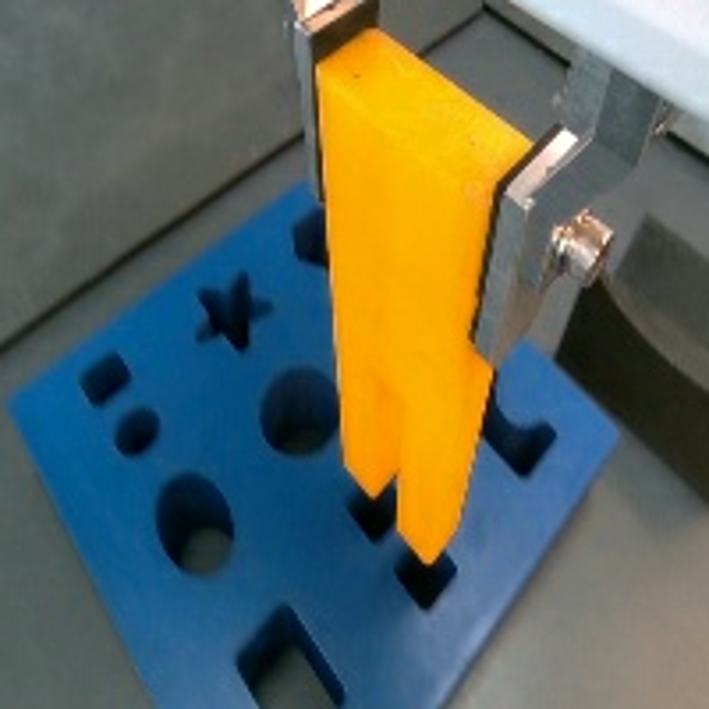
Give the depth of pixel <288, 395> relative to the camera. Use inches.
Answer:
About 12.2 in
Could you estimate how much farther pixel <196, 186> is from the camera than pixel <303, 505>? Use inches.
Answer:
About 6.0 in
Roughly how much farther back than pixel <44, 196> is pixel <558, 44>? Use inches.
Answer:
About 6.2 in
how far away is pixel <132, 388> from the camera in this shot
Use inches.
Answer:
About 11.5 in
